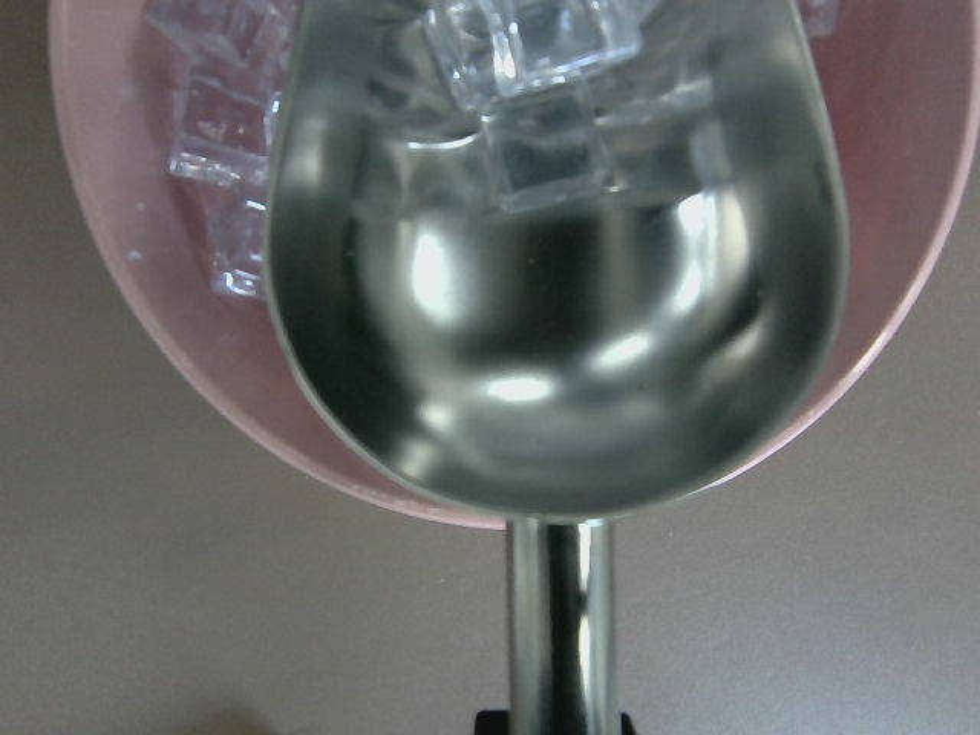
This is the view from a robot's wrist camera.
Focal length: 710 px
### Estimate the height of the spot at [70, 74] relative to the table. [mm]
95 mm.

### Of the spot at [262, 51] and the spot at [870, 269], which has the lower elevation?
The spot at [262, 51].

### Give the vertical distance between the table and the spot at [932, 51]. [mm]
89 mm.

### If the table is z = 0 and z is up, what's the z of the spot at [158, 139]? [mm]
72 mm.

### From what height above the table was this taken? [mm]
252 mm.

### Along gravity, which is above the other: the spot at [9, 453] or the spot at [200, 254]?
The spot at [200, 254].

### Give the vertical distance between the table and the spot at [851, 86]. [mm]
66 mm.

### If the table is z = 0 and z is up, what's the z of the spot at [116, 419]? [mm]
0 mm.

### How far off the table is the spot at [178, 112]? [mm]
68 mm.

